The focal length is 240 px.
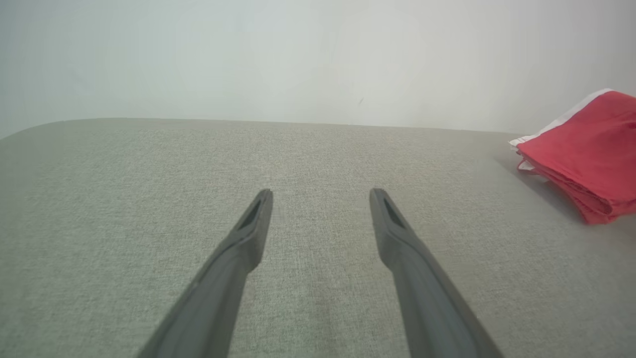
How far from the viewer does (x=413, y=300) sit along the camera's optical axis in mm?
67

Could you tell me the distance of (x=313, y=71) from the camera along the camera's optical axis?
53.2cm

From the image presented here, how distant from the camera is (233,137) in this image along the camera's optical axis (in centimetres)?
33.1

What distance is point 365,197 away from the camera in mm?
248

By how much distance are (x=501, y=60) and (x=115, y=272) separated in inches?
33.04

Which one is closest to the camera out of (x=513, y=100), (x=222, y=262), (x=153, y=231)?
(x=222, y=262)

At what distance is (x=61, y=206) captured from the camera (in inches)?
7.83

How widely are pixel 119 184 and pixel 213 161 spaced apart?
90 millimetres

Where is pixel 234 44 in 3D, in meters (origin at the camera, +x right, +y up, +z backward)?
(-0.170, 0.291, -0.475)

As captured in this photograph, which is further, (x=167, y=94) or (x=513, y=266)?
(x=167, y=94)

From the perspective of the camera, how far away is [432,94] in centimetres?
61.2

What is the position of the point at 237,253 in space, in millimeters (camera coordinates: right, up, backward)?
(-25, -20, -75)

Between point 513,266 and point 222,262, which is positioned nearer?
point 222,262

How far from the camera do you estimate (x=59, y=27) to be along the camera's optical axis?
40.2 cm

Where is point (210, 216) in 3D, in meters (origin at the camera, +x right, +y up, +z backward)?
(-0.093, -0.024, -0.206)

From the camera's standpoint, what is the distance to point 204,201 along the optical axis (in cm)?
21.9

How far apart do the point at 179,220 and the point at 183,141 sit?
0.493 feet

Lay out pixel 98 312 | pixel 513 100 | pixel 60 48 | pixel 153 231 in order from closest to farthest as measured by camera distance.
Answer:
pixel 98 312 → pixel 153 231 → pixel 60 48 → pixel 513 100

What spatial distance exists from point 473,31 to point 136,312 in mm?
762

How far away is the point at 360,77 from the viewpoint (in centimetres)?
55.8

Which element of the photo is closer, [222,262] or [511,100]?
[222,262]

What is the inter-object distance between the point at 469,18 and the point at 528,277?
58.7 cm

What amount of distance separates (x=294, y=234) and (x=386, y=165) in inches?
6.42
